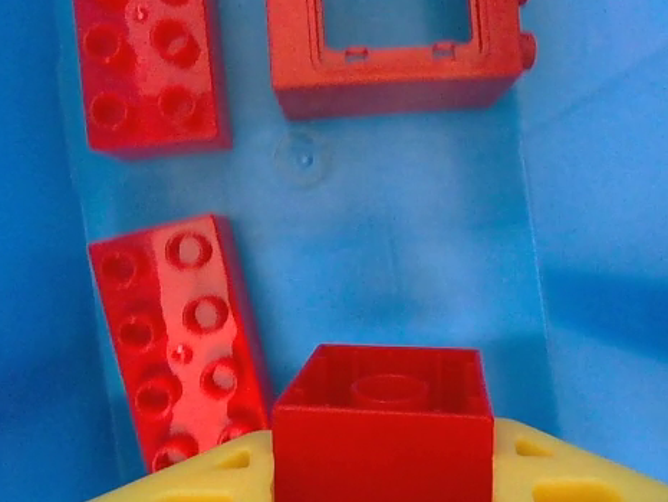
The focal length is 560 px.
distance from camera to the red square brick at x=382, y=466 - 70mm
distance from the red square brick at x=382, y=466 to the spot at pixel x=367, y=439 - 4mm
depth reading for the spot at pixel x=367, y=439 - 69mm
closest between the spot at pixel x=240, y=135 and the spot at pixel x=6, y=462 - The spot at pixel x=6, y=462
